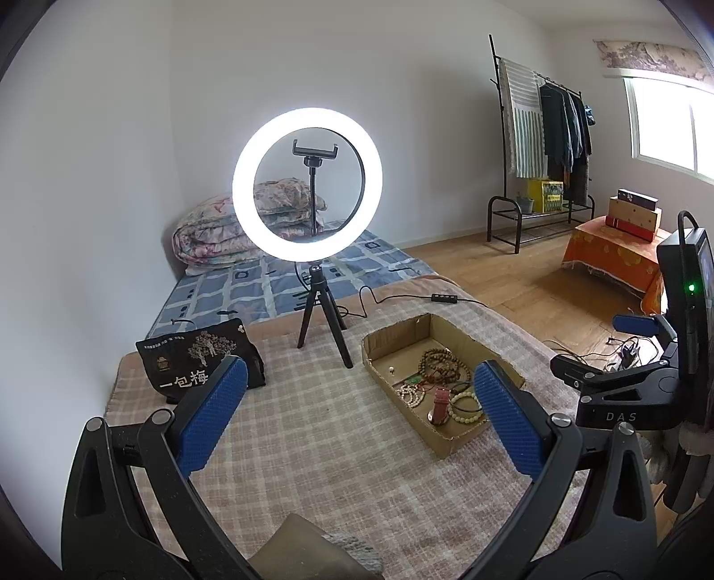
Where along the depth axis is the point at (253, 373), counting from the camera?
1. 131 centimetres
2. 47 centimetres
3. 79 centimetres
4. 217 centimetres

2

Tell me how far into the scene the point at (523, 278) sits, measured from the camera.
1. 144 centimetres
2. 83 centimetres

1

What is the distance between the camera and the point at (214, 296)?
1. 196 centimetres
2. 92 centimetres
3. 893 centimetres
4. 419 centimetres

2

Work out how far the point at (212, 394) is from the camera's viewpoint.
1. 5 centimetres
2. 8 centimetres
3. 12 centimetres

2

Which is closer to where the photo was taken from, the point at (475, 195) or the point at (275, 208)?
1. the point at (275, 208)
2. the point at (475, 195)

1

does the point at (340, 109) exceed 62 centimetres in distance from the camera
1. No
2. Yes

2

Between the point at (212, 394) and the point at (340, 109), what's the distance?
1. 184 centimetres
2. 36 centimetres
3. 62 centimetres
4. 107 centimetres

1

